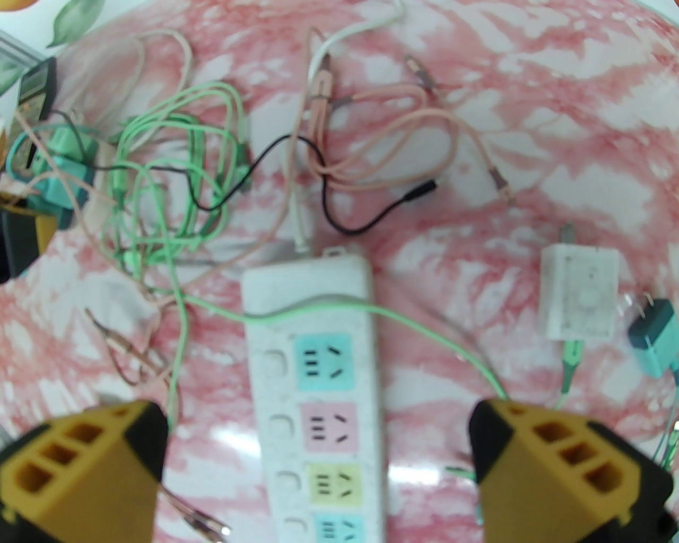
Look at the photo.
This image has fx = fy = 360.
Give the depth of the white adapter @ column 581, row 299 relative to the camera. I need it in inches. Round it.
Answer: Maybe 6 in.
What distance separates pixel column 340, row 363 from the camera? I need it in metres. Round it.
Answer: Looks like 0.20 m.
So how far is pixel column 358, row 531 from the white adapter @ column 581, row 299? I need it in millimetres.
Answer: 202 mm
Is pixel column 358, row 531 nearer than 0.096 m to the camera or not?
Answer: Nope.
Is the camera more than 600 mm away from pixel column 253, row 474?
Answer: Nope.
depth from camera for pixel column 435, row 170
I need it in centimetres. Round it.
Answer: 22 cm, roughly.
